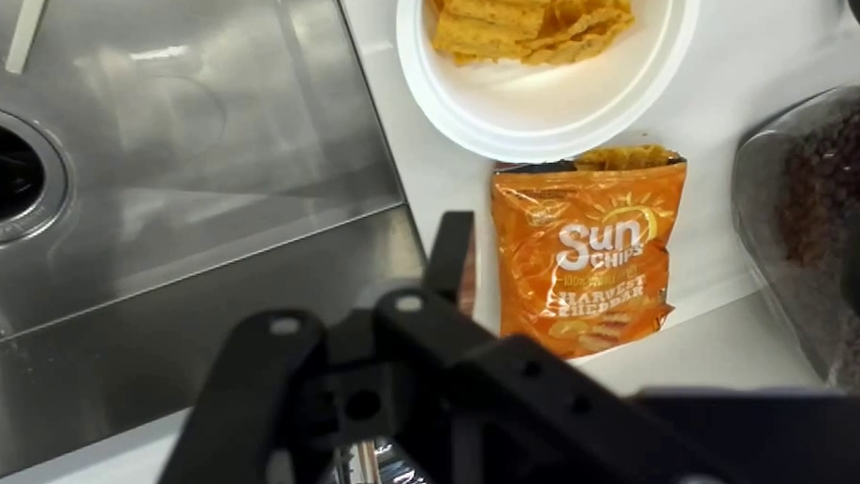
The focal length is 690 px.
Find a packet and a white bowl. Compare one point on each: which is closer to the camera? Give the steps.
Packet: at (586, 210), depth ≈ 41.9 cm
White bowl: at (523, 114), depth ≈ 36.7 cm
Comparison: 36.7 < 41.9
Closer: white bowl
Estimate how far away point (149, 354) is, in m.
0.585
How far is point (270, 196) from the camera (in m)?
0.573
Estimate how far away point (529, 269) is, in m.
0.434
